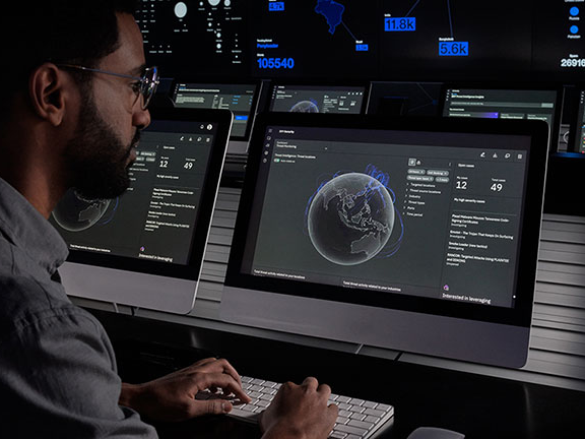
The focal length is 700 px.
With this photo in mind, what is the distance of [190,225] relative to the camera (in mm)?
1397

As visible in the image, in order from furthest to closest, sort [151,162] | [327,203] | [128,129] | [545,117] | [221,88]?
[221,88] > [545,117] > [151,162] > [327,203] > [128,129]

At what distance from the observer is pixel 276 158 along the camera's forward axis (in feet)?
4.33

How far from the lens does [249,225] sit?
1.31 metres

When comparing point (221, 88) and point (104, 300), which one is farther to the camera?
point (221, 88)

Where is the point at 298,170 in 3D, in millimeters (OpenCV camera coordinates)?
(11, -92, 1297)

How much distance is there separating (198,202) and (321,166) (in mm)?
280

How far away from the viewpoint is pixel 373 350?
52.9 inches

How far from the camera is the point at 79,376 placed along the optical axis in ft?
2.26

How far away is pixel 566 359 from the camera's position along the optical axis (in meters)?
1.19

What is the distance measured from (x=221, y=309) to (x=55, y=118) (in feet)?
1.74

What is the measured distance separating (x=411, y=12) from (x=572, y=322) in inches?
154

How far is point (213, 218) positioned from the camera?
1.60 meters

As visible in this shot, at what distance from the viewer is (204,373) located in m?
1.07

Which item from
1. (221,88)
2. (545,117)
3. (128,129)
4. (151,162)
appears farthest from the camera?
(221,88)

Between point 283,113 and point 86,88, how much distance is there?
0.49 m

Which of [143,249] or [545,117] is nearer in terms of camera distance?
[143,249]

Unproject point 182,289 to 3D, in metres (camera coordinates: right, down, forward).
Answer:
(-0.22, 0.14, 1.36)

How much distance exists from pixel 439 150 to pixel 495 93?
3.08m

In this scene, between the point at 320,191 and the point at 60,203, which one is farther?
the point at 60,203

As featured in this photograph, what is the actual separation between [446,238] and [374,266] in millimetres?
133

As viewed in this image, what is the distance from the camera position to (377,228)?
121 centimetres

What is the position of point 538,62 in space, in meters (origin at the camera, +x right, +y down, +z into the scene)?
(1.62, -1.03, 4.56)
